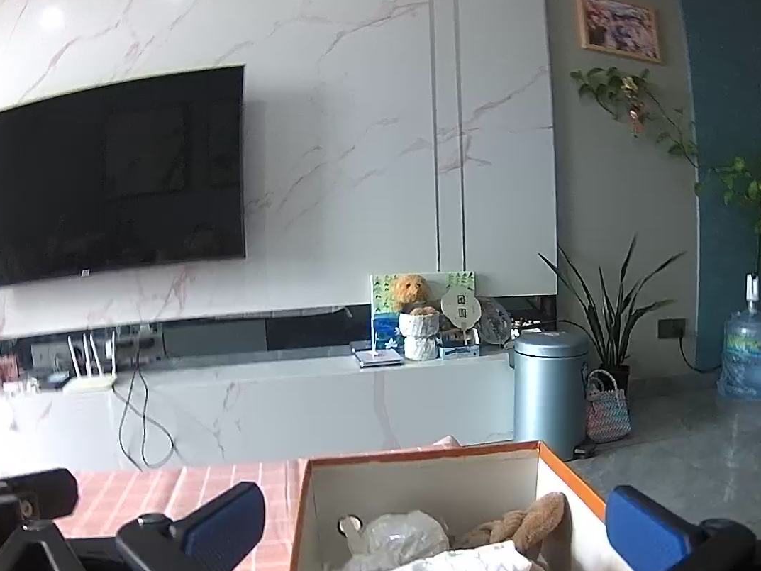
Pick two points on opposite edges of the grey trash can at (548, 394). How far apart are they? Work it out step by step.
Physical size ≈ 22.1 cm
Edges: (515, 394), (584, 394)
Apparent size = 584 − 515 = 69 px
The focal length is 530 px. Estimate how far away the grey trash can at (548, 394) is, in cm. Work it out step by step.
Distance from the camera = focal length × physical size ÷ apparent size = 530 × 22.1 ÷ 69 = 169.8 cm
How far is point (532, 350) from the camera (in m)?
1.605
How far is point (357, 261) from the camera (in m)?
1.828
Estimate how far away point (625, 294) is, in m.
2.109
